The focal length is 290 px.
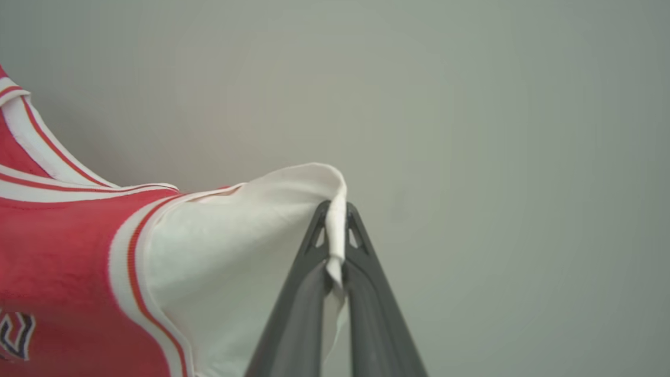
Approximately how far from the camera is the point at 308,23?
250 mm

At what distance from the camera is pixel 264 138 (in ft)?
0.893

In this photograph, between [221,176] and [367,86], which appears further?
[221,176]

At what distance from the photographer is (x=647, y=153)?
0.837ft

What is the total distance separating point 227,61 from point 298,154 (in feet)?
0.344

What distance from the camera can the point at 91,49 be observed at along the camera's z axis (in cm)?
26.3

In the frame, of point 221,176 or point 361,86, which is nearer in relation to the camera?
point 361,86

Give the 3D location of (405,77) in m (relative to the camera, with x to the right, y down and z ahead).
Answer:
(0.062, -0.099, 0.257)

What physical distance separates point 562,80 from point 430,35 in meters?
0.121

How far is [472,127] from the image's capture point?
0.866 feet

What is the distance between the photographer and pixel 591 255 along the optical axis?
0.286 metres

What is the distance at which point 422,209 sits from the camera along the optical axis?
0.280 m

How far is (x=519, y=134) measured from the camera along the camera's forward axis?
0.860ft

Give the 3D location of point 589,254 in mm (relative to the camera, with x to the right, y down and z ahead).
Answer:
(252, 65, 286)

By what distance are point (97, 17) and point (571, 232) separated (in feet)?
1.627

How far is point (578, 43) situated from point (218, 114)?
0.322 metres

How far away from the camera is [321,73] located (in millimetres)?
258

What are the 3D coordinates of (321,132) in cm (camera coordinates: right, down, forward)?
(-1.3, -5.3, 26.8)

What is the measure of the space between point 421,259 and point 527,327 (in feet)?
0.455

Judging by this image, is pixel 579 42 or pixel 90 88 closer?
pixel 579 42
